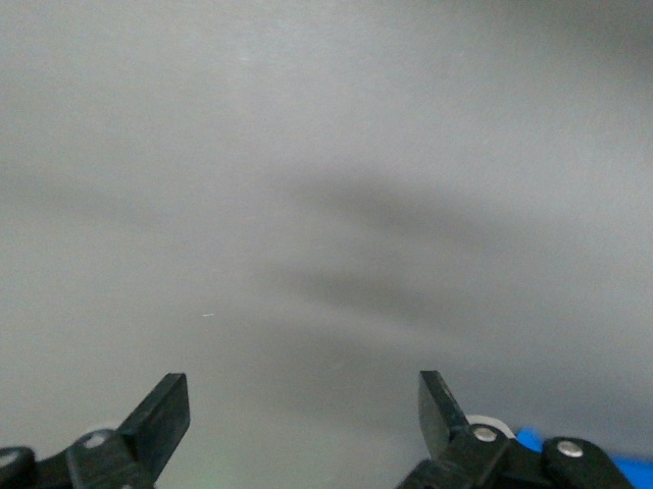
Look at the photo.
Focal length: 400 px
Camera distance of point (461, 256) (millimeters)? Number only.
414

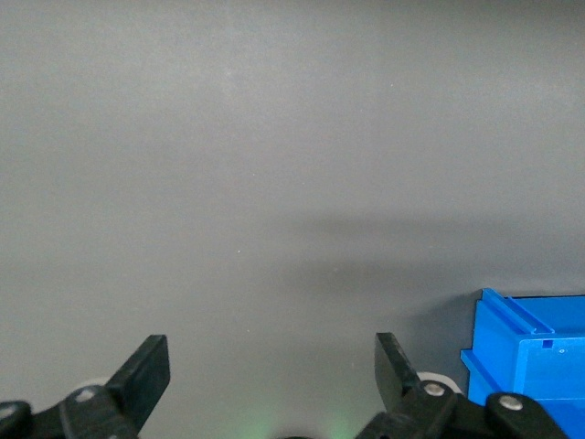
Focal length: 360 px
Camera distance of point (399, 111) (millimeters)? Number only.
515

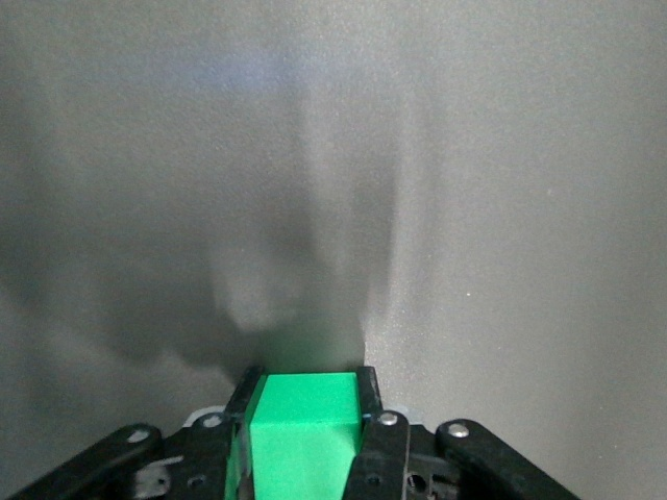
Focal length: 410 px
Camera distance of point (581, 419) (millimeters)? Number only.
191

